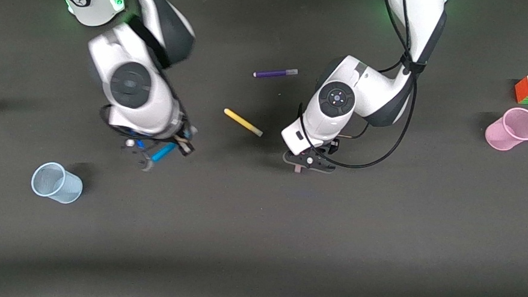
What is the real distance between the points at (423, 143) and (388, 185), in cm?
16.0
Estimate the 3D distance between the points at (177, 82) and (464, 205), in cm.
86.3
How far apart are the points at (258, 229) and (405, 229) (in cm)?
37.5
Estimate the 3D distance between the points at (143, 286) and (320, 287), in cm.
44.1
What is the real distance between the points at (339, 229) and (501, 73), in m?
0.675
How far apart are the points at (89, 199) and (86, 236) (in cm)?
9.7
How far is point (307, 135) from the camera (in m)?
0.851
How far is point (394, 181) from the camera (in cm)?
105.2
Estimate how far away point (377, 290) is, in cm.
95.8
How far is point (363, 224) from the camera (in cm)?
101.5
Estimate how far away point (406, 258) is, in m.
0.979
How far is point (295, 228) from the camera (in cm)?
102.0
